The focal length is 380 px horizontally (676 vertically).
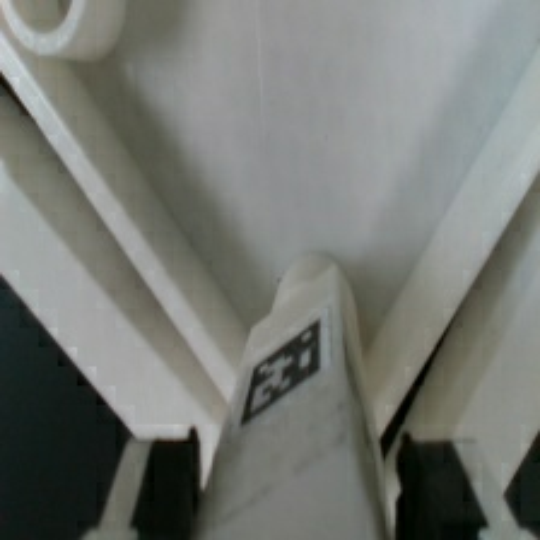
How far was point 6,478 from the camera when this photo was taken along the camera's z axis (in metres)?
0.18

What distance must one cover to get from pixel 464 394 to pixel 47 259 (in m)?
0.14

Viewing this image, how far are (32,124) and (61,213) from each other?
2.8cm

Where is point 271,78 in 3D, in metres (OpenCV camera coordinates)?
(-0.001, -0.039, 0.140)

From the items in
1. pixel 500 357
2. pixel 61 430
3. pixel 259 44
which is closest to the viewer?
pixel 500 357

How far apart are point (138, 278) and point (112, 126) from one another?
3.7 cm

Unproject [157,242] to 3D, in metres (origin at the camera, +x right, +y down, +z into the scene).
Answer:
(-0.043, -0.005, 0.142)

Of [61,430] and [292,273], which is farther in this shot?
[61,430]

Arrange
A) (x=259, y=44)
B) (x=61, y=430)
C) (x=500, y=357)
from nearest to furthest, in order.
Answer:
1. (x=500, y=357)
2. (x=259, y=44)
3. (x=61, y=430)

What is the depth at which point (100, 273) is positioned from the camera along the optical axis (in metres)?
0.14

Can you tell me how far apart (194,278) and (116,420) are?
0.06 metres

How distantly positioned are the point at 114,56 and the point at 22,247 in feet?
0.17

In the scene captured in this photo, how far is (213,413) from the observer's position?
0.438 feet

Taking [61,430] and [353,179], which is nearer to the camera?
[353,179]

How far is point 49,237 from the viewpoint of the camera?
13.5 centimetres

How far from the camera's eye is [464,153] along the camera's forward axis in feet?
0.44

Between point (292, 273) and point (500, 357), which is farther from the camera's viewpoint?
point (292, 273)

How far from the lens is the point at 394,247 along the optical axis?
0.468 feet

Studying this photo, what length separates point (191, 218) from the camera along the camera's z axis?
0.15 metres

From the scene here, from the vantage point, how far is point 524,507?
15.1cm

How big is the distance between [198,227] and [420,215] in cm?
8.4

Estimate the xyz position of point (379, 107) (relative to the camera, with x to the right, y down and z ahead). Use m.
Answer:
(0.038, -0.032, 0.137)

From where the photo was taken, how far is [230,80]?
0.14 meters
